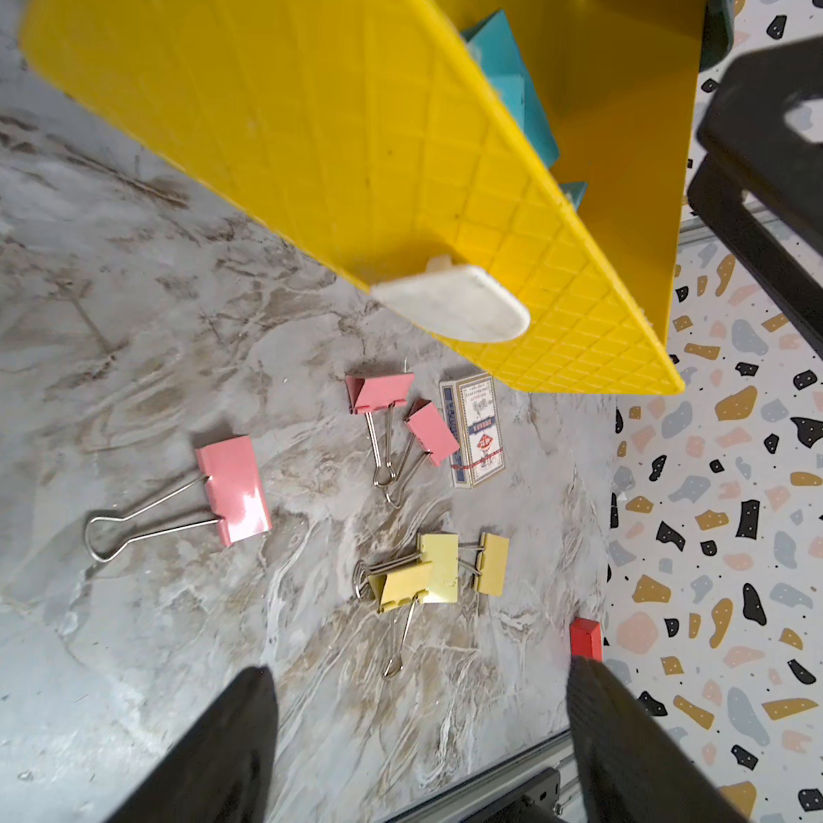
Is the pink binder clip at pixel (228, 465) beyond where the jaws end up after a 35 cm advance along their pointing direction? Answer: no
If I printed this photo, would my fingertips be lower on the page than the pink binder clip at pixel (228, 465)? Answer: yes
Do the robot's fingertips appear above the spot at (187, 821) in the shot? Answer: yes
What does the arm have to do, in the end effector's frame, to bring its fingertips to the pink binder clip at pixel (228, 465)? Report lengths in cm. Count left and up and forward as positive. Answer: 10.1, -4.2, 14.6
